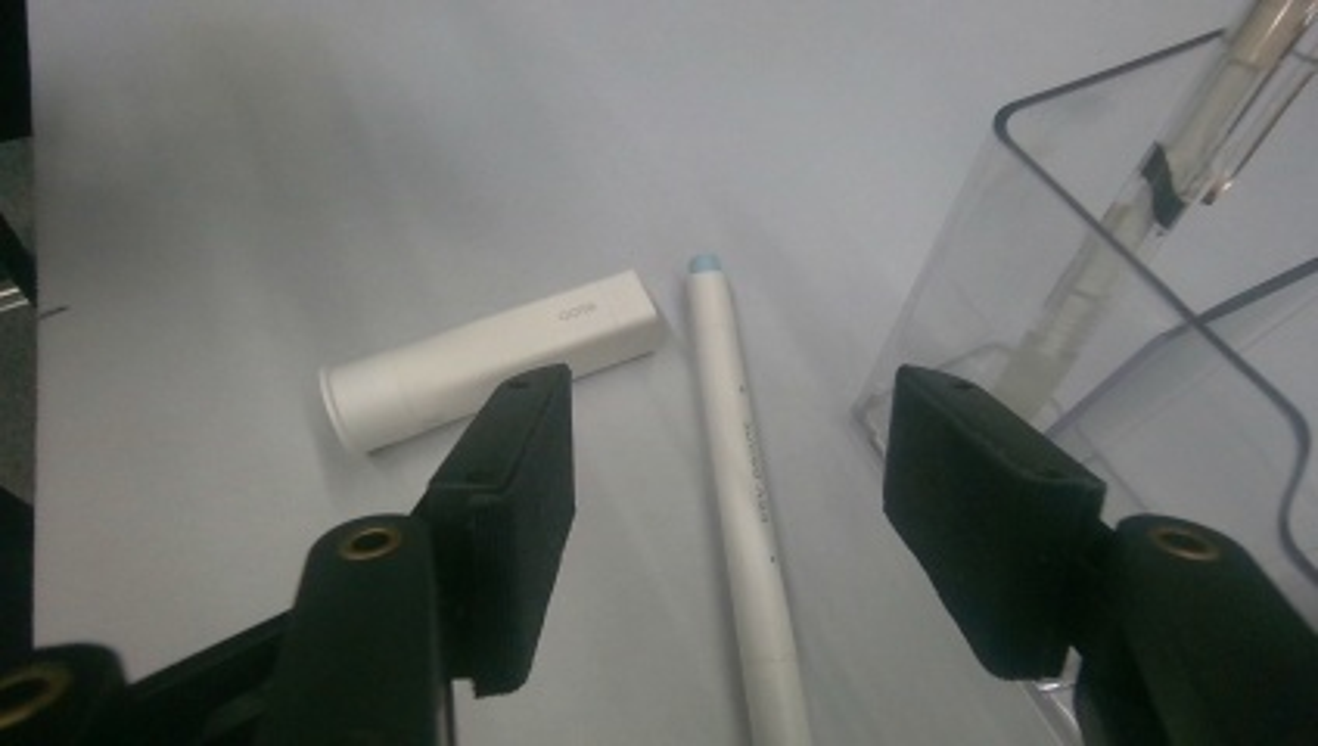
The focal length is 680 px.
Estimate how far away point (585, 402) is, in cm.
19.7
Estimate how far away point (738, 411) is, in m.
0.184
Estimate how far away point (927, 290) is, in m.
0.140
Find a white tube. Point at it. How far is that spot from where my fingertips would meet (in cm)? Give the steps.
Where the fingertips would meet: pixel (712, 412), depth: about 11.2 cm
White tube: pixel (489, 355), depth: about 17.9 cm
Ahead = object depth - fingertip depth = 17.9 - 11.2 = 6.7 cm
Right of the fingertips: about -5.4 cm
Down from the fingertips: about -1.1 cm
Straight-line distance = sqrt(ahead^2 + right^2 + down^2) = sqrt(6.7^2 + (-5.4)^2 + (-1.1)^2) = 8.7 cm
